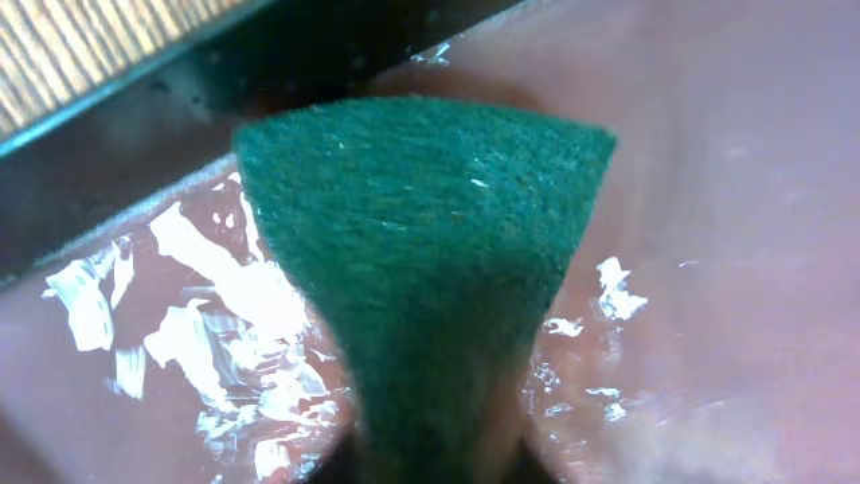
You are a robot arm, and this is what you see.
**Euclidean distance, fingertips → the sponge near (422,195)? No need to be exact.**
about 5 cm

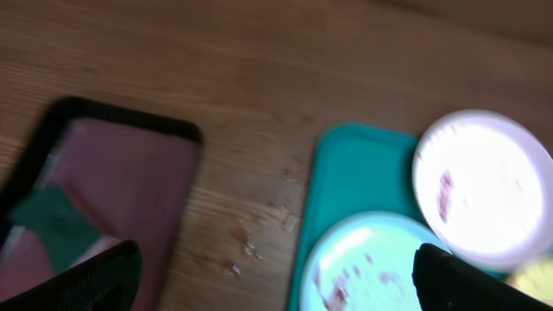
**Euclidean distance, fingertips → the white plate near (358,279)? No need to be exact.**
about 26 cm

